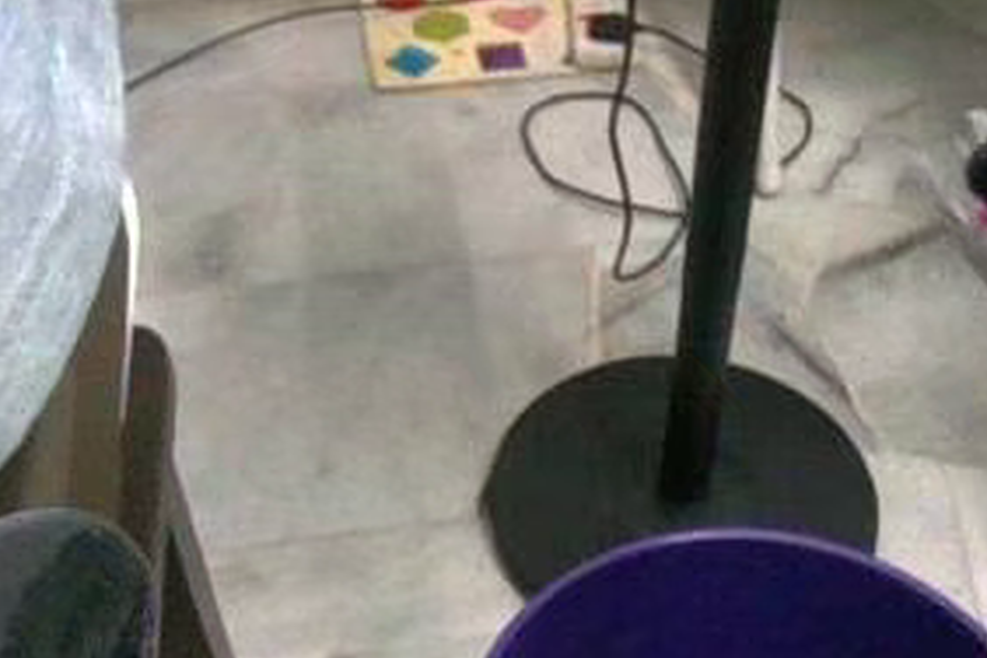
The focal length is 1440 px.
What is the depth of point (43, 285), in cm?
29.6
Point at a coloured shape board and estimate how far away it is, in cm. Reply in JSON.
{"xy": [463, 26], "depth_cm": 143.9}
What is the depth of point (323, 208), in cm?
126.9
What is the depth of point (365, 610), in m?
1.016
